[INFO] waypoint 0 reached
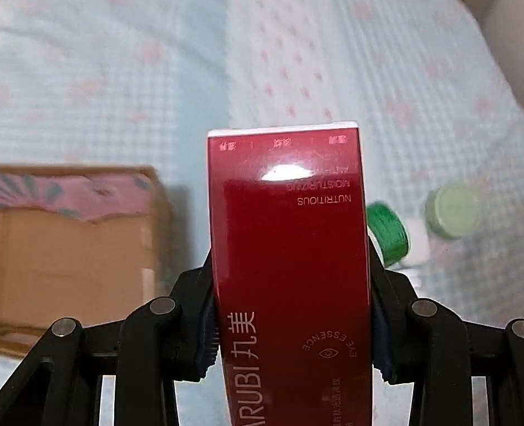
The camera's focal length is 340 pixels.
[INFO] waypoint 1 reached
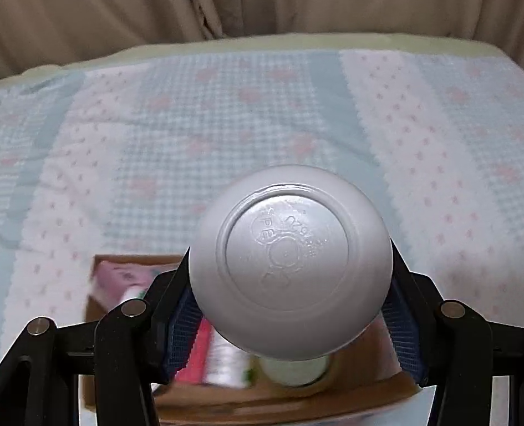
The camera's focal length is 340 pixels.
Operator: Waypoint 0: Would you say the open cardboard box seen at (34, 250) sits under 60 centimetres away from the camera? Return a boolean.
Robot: True
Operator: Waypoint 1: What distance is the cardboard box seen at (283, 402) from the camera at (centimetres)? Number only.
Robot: 31.7
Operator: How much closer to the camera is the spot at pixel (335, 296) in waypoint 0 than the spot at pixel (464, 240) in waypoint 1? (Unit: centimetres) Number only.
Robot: 35.1
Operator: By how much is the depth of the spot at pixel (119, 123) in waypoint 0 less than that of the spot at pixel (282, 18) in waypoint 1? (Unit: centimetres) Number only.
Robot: 35.5
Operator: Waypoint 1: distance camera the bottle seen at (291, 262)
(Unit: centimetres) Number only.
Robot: 8.2
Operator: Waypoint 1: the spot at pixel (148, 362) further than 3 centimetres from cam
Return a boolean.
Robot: True
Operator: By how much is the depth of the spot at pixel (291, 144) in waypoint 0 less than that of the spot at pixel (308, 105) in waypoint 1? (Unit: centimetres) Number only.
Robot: 52.0
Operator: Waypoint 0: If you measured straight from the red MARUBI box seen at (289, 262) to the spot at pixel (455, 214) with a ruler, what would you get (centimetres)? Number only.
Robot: 32.7
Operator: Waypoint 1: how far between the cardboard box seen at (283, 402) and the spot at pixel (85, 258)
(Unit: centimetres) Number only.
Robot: 34.9
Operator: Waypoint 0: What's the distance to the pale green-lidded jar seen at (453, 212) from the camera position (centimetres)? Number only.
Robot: 34.1
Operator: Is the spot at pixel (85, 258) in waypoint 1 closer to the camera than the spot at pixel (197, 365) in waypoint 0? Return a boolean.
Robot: False
